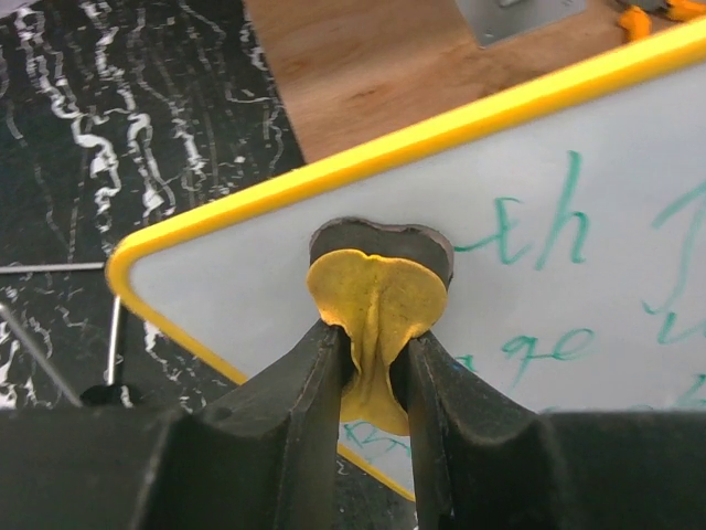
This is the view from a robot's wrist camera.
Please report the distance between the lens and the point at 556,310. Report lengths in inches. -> Looks like 6 in.
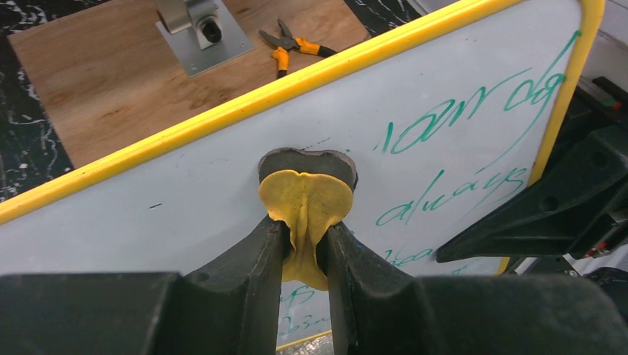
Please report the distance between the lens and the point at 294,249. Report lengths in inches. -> Looks like 5 in.
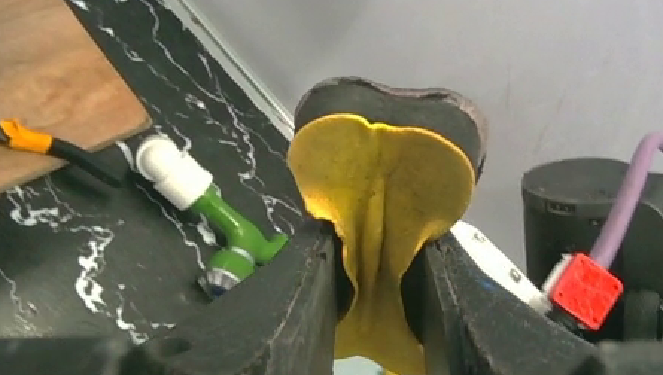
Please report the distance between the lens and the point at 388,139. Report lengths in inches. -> Looks like 4 in.
